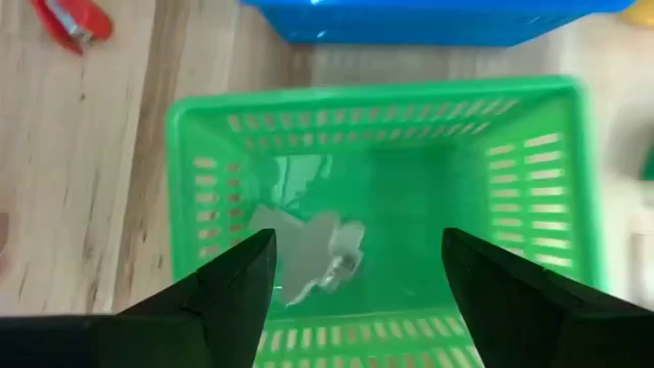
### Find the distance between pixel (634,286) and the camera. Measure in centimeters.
17.5 cm

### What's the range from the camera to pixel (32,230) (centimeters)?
16.9 cm

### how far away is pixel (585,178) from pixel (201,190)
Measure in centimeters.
14.3 cm

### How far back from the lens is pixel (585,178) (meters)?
0.120 m

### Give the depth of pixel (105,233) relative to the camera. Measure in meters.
0.170 m

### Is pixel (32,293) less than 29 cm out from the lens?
yes

